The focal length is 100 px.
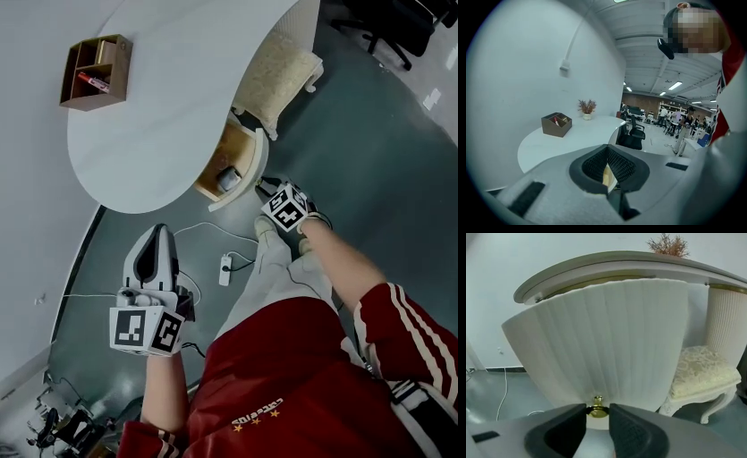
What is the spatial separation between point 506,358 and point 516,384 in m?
0.461

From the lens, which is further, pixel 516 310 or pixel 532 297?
pixel 516 310

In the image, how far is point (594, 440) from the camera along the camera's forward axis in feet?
1.662

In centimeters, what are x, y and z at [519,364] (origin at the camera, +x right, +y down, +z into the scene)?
(-120.7, 24.5, 110.8)

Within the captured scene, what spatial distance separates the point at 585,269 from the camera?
0.140 m

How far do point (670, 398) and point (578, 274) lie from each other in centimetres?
39.3

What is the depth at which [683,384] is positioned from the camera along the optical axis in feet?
0.895

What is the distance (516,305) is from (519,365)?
850 millimetres

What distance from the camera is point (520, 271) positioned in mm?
617

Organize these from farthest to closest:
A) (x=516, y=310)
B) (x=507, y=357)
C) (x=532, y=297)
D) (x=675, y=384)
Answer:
(x=507, y=357) → (x=516, y=310) → (x=675, y=384) → (x=532, y=297)

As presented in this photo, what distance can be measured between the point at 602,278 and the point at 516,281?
3.414 feet

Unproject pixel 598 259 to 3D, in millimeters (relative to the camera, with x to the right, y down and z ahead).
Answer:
(-9, -128, 127)

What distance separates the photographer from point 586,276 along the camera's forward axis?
15.5 cm

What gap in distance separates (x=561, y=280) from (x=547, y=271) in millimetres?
27

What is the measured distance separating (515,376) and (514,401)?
1.553ft

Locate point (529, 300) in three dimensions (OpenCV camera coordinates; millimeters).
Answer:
(-180, -113, 197)

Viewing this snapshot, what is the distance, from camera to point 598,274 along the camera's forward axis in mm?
154

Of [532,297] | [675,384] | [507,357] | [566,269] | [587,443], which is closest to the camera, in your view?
[566,269]

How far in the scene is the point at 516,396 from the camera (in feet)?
2.661

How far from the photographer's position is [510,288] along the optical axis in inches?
26.54

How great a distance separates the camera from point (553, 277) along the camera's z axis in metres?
0.141

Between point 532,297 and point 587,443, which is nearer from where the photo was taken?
point 532,297
